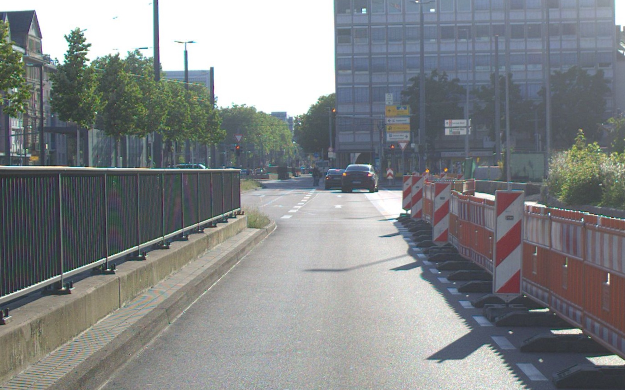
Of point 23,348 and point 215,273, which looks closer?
point 23,348

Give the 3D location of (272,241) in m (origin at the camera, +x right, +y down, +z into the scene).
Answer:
(-0.80, 0.92, 30.98)

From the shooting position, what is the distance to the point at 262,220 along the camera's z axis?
34810mm

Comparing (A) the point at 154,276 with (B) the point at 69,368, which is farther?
(A) the point at 154,276

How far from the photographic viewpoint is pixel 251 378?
10.9 metres

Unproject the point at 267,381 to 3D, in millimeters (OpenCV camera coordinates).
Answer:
(-317, 1291, 10842)

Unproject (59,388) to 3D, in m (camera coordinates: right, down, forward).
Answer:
(-1.53, 1.17, 9.44)

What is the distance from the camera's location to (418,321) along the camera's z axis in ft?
50.3

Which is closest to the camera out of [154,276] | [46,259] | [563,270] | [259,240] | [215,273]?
[46,259]

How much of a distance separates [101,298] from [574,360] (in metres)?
3.84

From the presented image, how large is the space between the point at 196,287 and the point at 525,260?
390 cm

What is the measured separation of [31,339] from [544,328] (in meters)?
6.16

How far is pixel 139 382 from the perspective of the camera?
10.8 meters

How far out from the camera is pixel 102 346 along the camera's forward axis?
1164 centimetres

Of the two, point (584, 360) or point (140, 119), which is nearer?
point (584, 360)

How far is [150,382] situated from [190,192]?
1097cm

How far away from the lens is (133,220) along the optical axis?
52.8ft

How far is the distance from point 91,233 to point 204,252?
833 centimetres

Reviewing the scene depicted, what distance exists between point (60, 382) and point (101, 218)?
4575mm

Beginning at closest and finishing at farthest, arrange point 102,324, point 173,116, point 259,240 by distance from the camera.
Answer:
point 102,324 → point 259,240 → point 173,116

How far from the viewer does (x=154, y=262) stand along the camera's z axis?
16947 millimetres

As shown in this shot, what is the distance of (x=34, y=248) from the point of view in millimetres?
11111

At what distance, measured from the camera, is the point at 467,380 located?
10.9 metres
